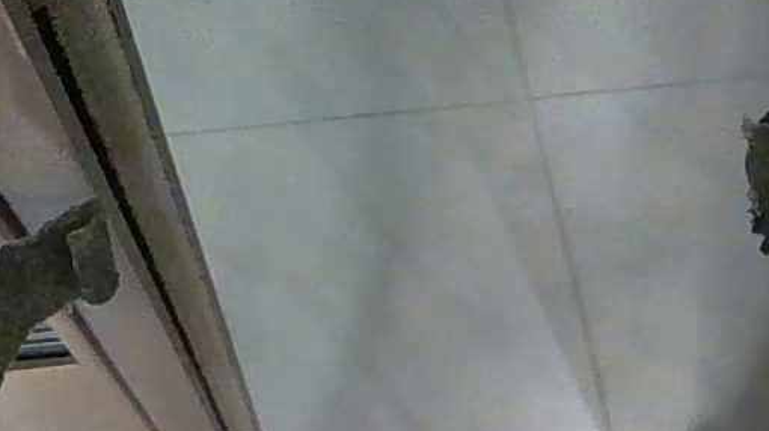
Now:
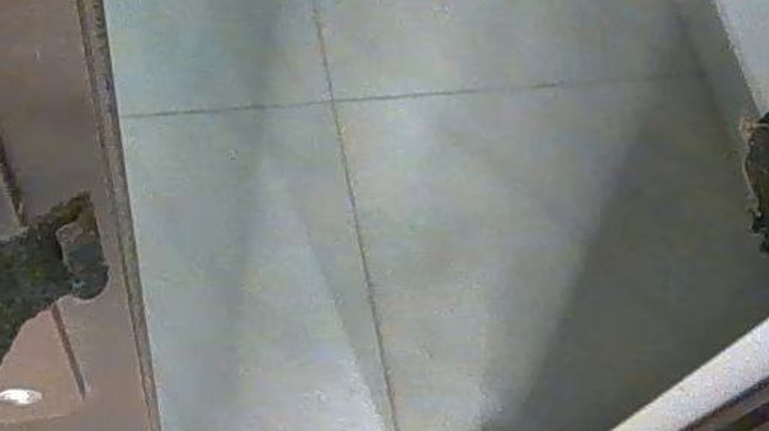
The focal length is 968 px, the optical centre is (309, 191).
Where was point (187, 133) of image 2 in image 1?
[386, 134]
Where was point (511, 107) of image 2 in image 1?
[715, 99]
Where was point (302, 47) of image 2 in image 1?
[496, 45]
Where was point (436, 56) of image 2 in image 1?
[633, 49]
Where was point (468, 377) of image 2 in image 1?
[680, 376]
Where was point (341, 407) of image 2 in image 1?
[551, 405]
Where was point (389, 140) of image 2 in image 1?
[589, 136]
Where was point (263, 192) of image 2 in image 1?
[463, 190]
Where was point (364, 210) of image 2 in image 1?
[565, 207]
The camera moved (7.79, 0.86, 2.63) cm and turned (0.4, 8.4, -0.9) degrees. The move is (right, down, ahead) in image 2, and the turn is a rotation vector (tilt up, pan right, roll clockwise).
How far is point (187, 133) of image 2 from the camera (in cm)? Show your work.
Same point in image 1: (386, 134)
Lens distortion: small
With the camera's turn undone = (386, 134) rotated by (-0.4, -8.4, 0.9) degrees = (245, 141)
Disparity in x = 245 - 187 = 58 px
Pixels from centre = 245 - 309 = -64 px
Depth = (focal length * move right - pixels from centre * move ahead) / disparity = (968 * 7.79 - (-64) * 2.63) / 58 = (7540.72 - (-168.32)) / 58 = 7709.04 / 58 = 132.9 cm
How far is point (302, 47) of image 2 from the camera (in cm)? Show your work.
Same point in image 1: (496, 45)
Lens distortion: small
With the camera's turn undone = (496, 45) rotated by (-0.4, -8.4, 0.9) degrees = (354, 56)
Disparity in x = 354 - 302 = 52 px
Pixels from centre = 354 - 309 = 45 px
Depth = (focal length * move right - pixels from centre * move ahead) / disparity = (968 * 7.79 - 45 * 2.63) / 52 = (7540.72 - 118.35) / 52 = 7422.37 / 52 = 142.7 cm
